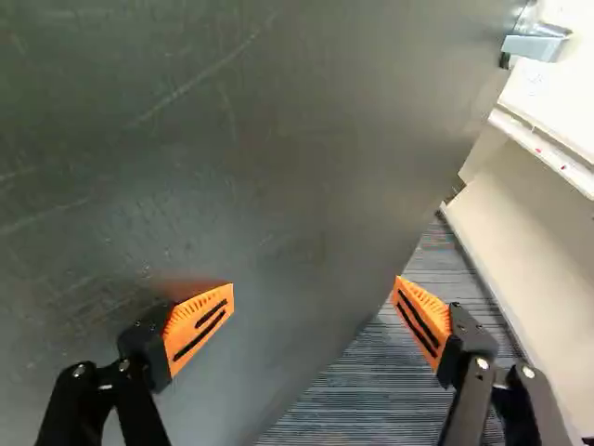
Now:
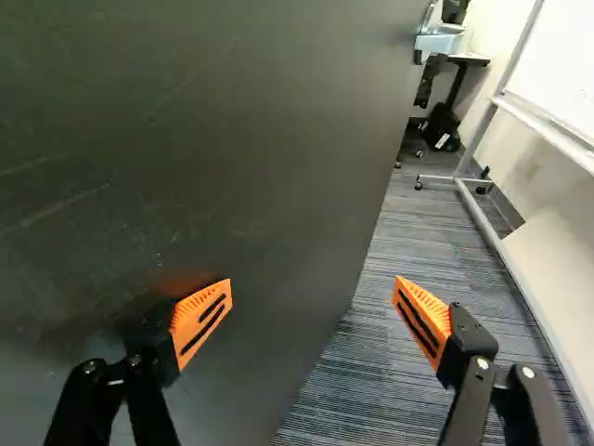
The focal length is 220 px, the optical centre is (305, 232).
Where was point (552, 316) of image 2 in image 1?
[489, 262]
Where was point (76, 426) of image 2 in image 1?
on the gripper
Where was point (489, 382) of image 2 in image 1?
on the gripper
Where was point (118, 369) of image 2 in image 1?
on the gripper
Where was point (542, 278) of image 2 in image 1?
[479, 232]
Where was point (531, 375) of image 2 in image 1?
on the gripper
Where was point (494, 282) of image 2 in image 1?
[442, 241]
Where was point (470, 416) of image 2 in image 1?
on the gripper
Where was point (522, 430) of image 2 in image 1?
on the gripper
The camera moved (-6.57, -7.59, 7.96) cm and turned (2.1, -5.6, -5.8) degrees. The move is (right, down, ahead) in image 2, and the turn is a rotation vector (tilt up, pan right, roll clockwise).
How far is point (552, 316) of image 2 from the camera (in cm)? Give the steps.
In image 1: (489, 262)
Lens distortion: too large to triangulate
Depth ≈ 93.7 cm
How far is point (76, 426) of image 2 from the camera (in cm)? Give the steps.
In image 1: it moves with the camera, so can't triangulate
Depth ≈ 7.6 cm
